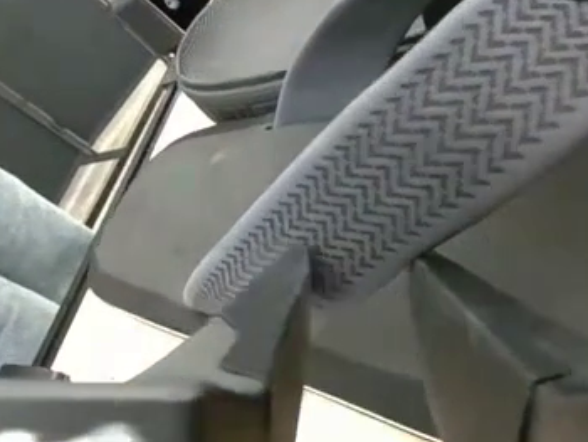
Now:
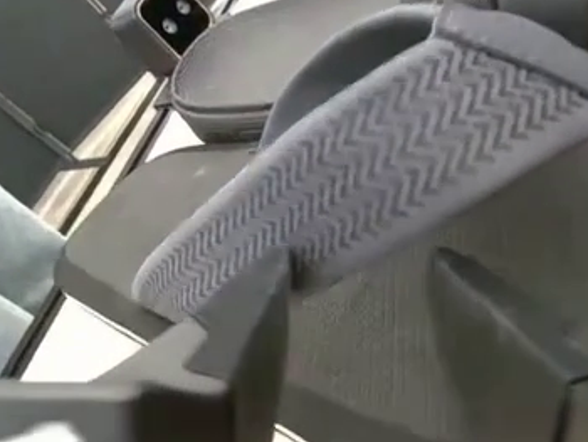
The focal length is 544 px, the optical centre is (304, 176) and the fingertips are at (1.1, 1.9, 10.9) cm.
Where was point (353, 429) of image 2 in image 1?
[384, 384]
